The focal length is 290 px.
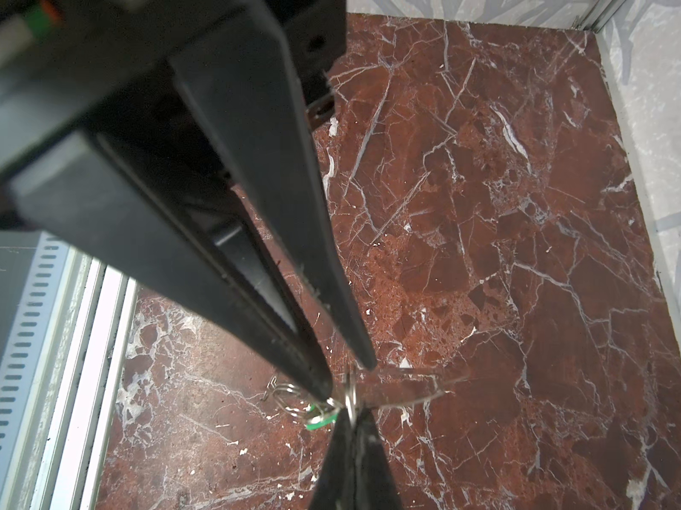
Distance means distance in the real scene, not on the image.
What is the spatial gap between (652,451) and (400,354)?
0.323m

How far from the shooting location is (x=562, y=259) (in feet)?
1.289

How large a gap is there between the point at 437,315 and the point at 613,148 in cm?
39.8

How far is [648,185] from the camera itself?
43.1 centimetres

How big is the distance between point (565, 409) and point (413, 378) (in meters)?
0.193

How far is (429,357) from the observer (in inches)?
13.98

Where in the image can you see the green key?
(319, 423)

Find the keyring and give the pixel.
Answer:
[352, 395]

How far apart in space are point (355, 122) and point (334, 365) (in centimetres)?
33.2

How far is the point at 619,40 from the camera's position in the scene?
497mm

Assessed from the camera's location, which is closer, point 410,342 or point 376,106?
point 410,342

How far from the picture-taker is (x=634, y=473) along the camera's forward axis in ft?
1.067

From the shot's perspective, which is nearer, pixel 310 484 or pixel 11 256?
pixel 310 484

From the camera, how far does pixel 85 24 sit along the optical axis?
0.051 metres

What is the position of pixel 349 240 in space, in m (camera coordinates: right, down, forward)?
(0.012, -0.019, 0.393)

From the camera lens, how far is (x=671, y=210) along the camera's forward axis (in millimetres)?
412

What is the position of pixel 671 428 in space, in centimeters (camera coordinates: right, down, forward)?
(41.1, 20.1, 33.8)

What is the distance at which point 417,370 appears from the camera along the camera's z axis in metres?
0.351

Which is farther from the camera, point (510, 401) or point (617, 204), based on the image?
point (617, 204)
